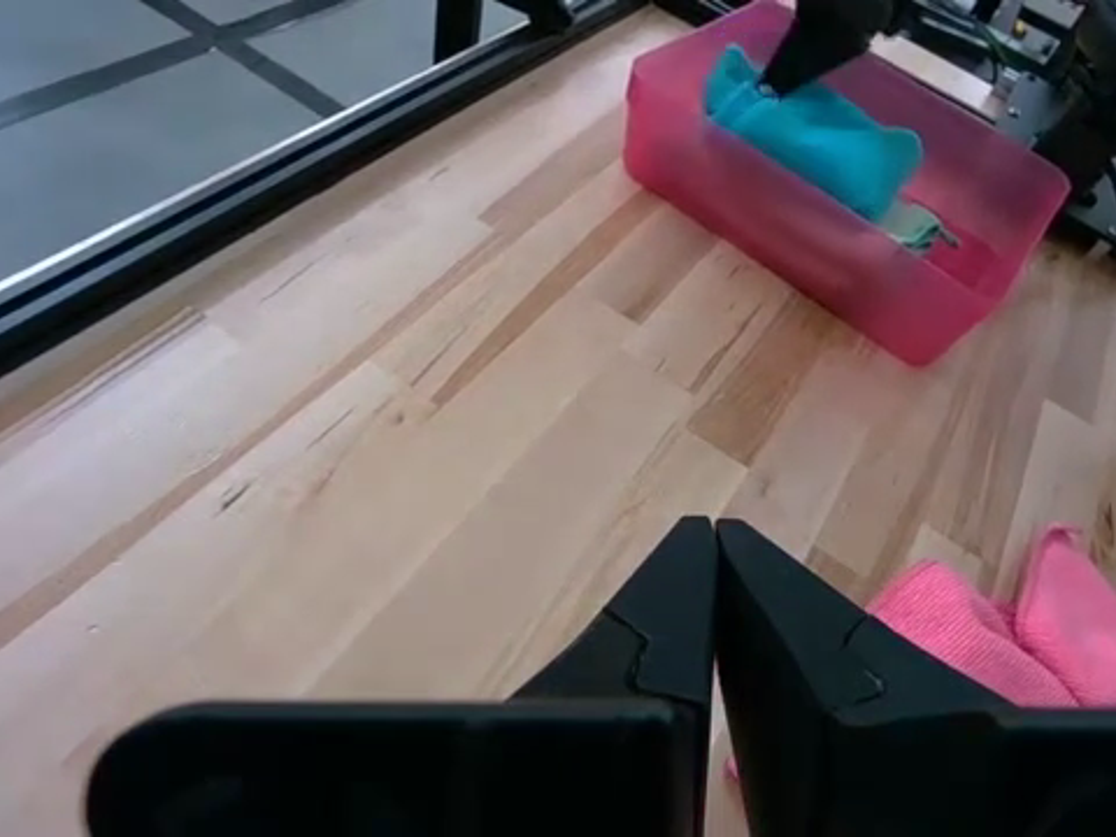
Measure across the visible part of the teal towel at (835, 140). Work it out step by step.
Real size ≈ 13.4 cm
Edges: (716, 64), (902, 183)
Size in pixels = √((902 - 716)² + (183 - 64)²) = 221 px
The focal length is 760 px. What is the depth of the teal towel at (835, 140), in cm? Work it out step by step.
Distance from the camera = focal length · real size / size in pixels = 760 · 13.4 / 221 = 46.1 cm
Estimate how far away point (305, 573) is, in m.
0.287
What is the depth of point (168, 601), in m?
0.268
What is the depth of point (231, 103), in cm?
174.4
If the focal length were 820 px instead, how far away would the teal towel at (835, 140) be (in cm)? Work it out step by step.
Distance from the camera = focal length · real size / size in pixels = 820 · 13.4 / 221 = 49.7 cm
